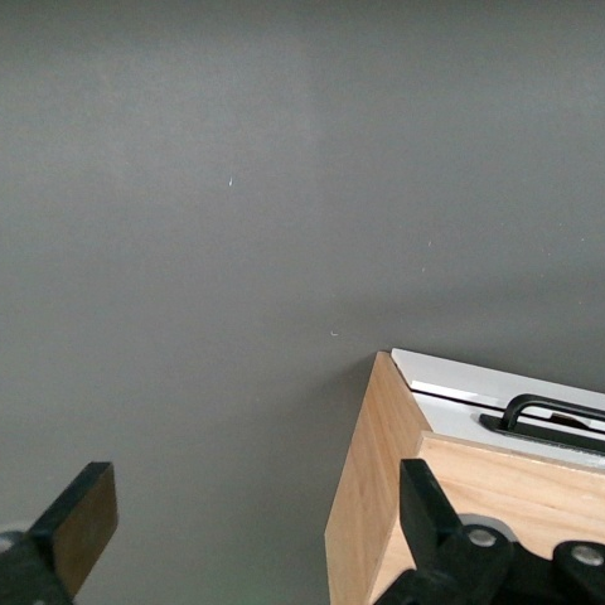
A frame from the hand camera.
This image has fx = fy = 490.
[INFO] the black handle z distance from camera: 41.3 centimeters
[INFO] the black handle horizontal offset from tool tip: right 21.5 centimeters
